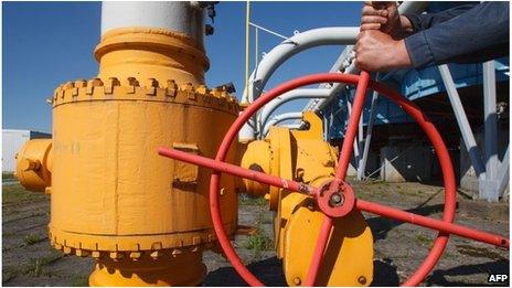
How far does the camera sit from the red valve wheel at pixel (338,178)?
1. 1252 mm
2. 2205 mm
1
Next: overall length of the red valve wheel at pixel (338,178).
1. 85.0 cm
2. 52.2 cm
1
